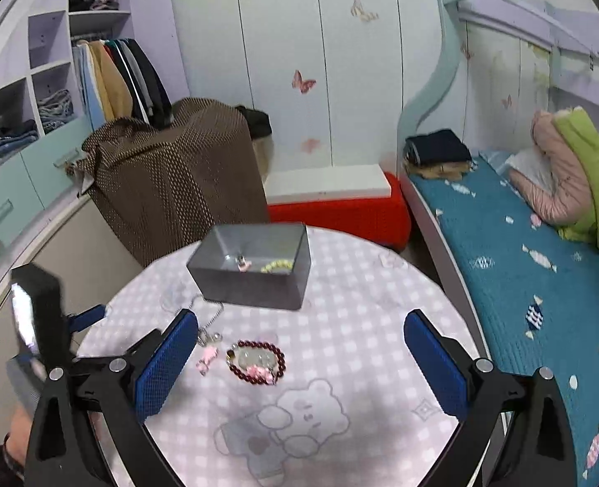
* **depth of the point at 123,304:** 35.5 cm
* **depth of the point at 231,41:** 97.4 cm
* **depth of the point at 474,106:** 104.4 cm
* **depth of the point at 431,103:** 108.0 cm
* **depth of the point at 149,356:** 7.1 cm
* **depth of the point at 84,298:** 65.8 cm
